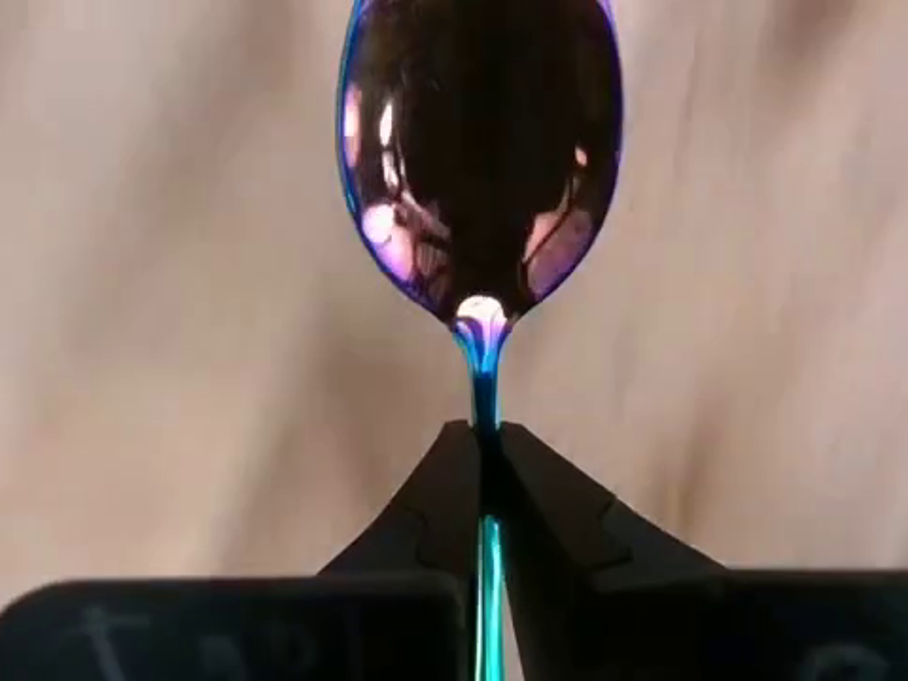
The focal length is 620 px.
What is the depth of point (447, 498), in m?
0.075
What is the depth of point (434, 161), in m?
0.090
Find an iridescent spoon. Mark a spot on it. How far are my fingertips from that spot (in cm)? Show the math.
Where the fingertips would meet: at (493, 444), depth: about 10.9 cm
Iridescent spoon: at (477, 161), depth: about 9.0 cm
Forward = object depth - fingertip depth = 9.0 - 10.9 = -1.9 cm
Right of the fingertips: about -0.4 cm
Down from the fingertips: about -4.5 cm
Distance = sqrt(forward^2 + right^2 + down^2) = sqrt((-1.9)^2 + (-0.4)^2 + (-4.5)^2) = 4.9 cm
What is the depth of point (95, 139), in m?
0.130
